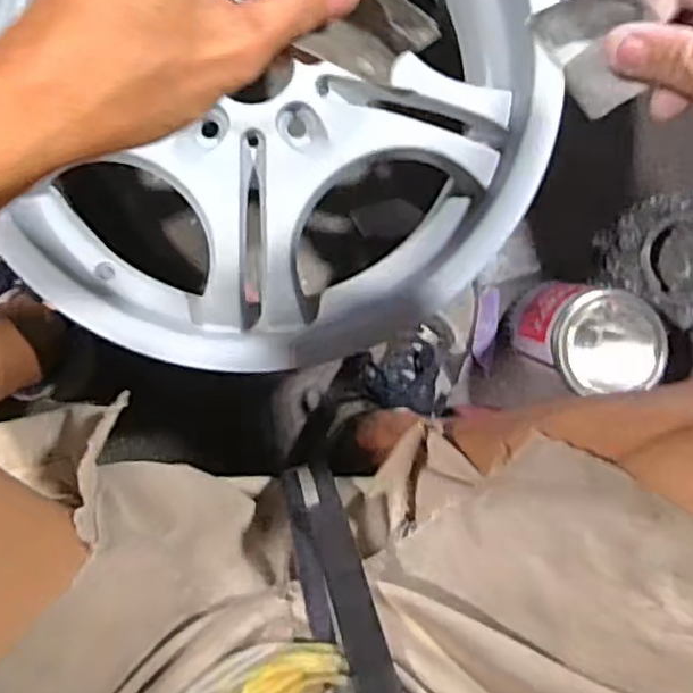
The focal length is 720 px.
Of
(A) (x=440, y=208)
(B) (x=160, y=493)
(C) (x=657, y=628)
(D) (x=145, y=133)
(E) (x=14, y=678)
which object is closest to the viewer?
(D) (x=145, y=133)

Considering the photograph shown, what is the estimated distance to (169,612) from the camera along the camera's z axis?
1.501ft

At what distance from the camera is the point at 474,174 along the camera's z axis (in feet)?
1.81

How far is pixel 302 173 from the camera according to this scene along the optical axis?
0.53 m

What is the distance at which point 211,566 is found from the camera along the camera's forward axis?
51.2 cm

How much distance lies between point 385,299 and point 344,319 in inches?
1.35

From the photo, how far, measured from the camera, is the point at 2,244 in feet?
1.62

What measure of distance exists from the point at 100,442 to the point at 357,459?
263 millimetres

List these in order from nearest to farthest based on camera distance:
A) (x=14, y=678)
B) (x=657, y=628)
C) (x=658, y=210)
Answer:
(x=14, y=678) → (x=657, y=628) → (x=658, y=210)

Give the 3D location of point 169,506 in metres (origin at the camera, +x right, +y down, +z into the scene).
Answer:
(-0.120, 0.102, 0.501)

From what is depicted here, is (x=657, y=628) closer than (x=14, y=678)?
No

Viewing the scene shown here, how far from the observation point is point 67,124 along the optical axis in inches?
7.52

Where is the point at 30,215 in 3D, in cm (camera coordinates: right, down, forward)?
(-23.6, -9.8, 51.3)

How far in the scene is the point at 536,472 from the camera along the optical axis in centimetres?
47.8

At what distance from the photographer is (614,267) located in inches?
29.76

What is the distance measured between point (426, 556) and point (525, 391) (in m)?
0.34

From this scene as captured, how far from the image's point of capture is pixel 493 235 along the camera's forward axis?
0.54m

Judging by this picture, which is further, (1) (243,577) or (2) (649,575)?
(1) (243,577)

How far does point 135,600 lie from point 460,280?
0.30 meters

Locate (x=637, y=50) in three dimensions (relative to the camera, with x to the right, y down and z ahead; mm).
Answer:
(110, -113, 269)

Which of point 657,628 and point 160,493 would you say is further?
point 160,493

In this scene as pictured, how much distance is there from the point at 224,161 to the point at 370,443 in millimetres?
288

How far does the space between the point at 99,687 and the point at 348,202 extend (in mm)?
512
